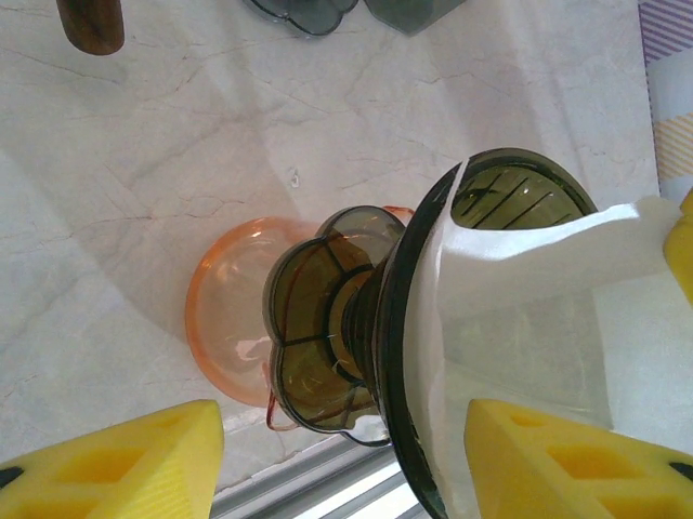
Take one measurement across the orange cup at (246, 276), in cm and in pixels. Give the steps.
Actual size ≈ 9.7 cm
Opposite edges: (216, 386), (264, 217)
Size in pixels = √((264 - 216)² + (386 - 217)²) = 176 px
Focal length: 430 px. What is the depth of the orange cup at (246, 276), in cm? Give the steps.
Distance = focal length · actual size / size in pixels = 430 · 9.7 / 176 = 23.7 cm
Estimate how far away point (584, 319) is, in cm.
12.6
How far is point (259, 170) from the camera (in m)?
0.248
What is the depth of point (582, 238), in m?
0.121
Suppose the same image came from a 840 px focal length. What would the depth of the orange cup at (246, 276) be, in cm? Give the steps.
Distance = focal length · actual size / size in pixels = 840 · 9.7 / 176 = 46.3 cm
